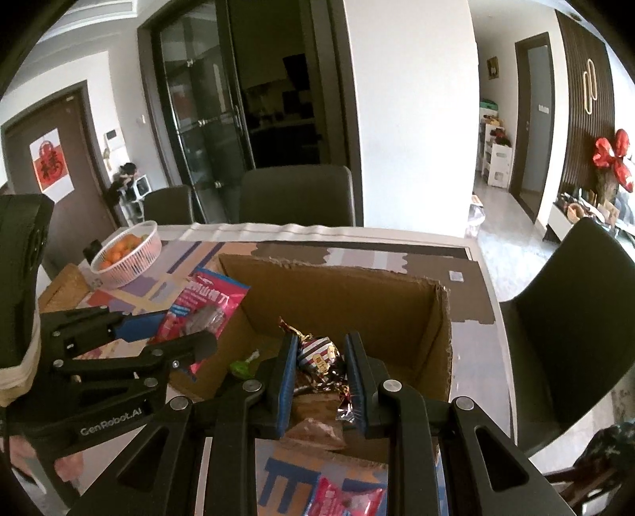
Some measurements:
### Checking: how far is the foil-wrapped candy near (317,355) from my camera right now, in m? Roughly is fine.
0.11

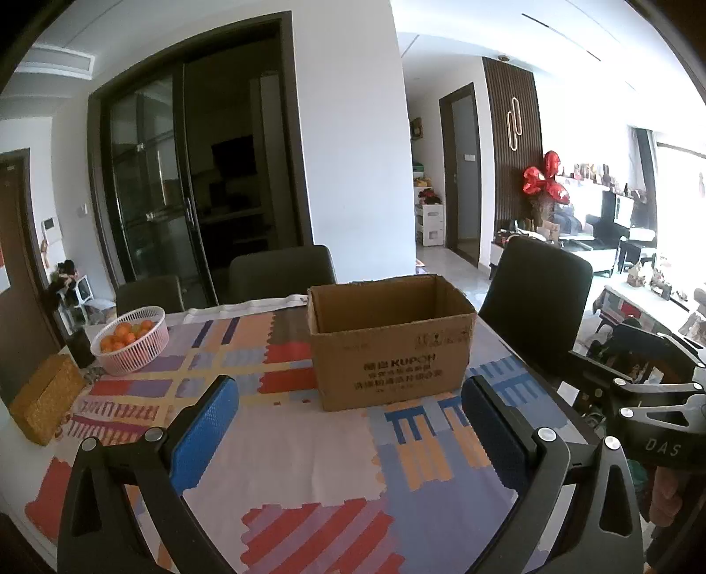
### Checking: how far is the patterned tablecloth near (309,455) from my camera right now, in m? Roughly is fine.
0.33

